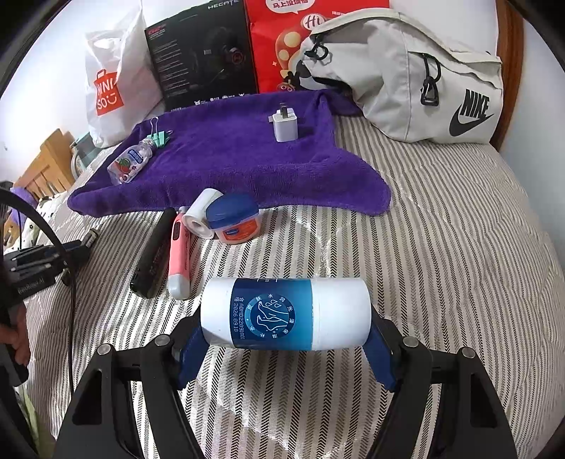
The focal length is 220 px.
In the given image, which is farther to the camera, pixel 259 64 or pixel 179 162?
pixel 259 64

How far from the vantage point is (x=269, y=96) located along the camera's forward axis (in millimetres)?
274

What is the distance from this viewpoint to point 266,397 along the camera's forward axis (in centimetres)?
9.9

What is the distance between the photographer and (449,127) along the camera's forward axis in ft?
0.645

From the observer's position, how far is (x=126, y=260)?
0.165m

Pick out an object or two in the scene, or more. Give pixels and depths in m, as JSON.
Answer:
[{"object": "white-and-blue cylinder", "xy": [286, 313], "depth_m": 0.086}]

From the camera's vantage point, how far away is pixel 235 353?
11.6cm

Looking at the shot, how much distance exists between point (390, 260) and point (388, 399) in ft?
0.310

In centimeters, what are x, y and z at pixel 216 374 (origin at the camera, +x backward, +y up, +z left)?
(-10.8, -8.0, 4.2)

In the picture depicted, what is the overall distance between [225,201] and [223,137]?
0.561ft

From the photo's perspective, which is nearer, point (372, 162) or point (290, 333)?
point (290, 333)

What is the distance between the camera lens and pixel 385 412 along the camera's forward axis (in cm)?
8.5

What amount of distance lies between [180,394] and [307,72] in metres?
0.422

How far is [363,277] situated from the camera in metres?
0.137

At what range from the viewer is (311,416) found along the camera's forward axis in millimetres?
90

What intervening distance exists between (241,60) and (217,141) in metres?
0.187

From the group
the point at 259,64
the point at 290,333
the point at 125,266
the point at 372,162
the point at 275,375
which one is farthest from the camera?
the point at 259,64

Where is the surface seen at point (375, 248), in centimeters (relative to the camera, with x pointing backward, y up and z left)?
(-15.0, -0.6, -6.5)
